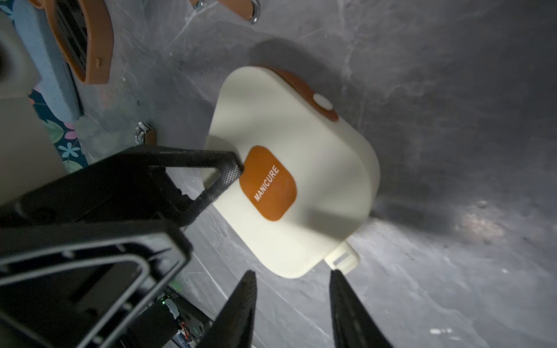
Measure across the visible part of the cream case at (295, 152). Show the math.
Physical span ≈ 11.0 cm
Endpoints: (265, 267), (312, 89)
Span in the image = √((312 - 265)² + (267 - 89)²) = 184 px
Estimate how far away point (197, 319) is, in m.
0.296
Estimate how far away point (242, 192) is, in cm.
13.0
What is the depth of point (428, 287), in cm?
11.0
